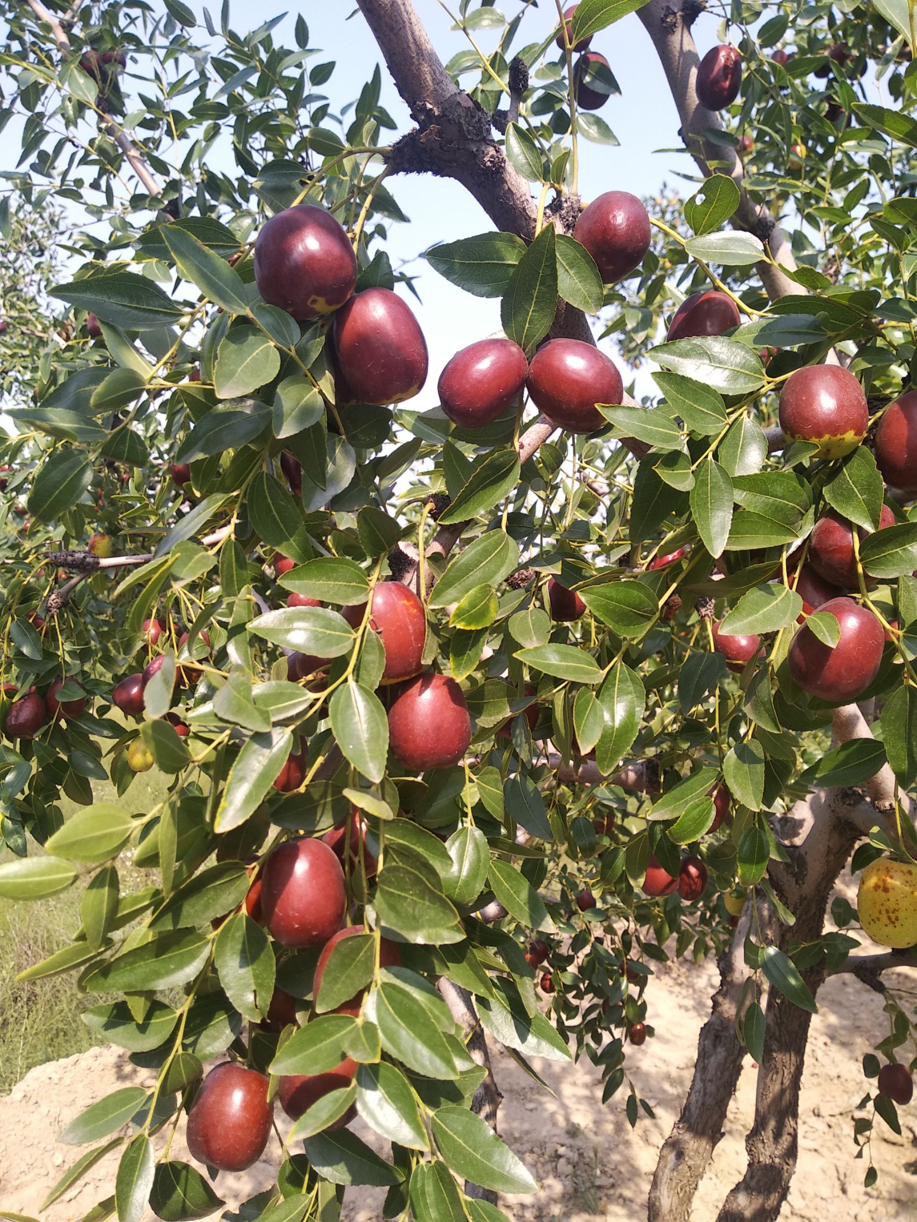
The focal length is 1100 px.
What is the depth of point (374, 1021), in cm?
35.1
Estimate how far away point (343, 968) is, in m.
0.353
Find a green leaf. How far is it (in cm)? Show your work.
Location: (121, 300)
Edge pixels: (49, 288), (182, 313)
Span in the image = sqrt((182 - 49)^2 + (313 - 288)^2) = 135 px
True span: about 5.2 cm
Distance = focal length * true span / span in the image = 1100 * 5.2 / 135 = 42.4 cm
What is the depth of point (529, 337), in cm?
40.5
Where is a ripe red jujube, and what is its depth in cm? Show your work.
Location: (304, 262)
Edge pixels: (288, 208), (319, 313)
Span in the image = sqrt((319 - 288)^2 + (313 - 208)^2) = 109 px
True span: about 4.0 cm
Distance = focal length * true span / span in the image = 1100 * 4.0 / 109 = 40.4 cm
